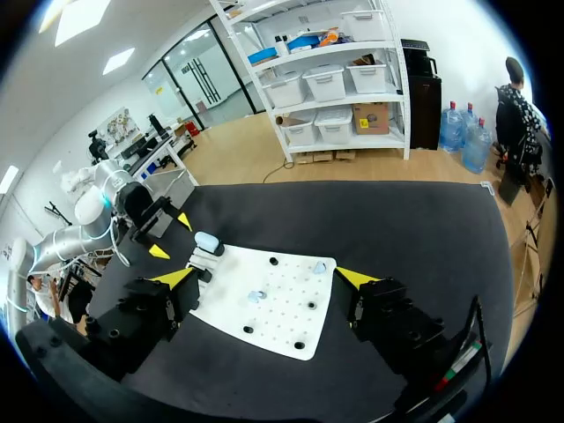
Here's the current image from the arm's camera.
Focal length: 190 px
Is pixel <239, 336> nearer to the point the photo was taken from than pixel <336, 78>?
Answer: Yep.
Please tell me the depth of pixel <195, 334> as seen from the camera.
Answer: It's 0.25 metres away.
Say whether pixel <200, 116> sits closer to the lens than pixel <186, 144> does.
Answer: Nope.
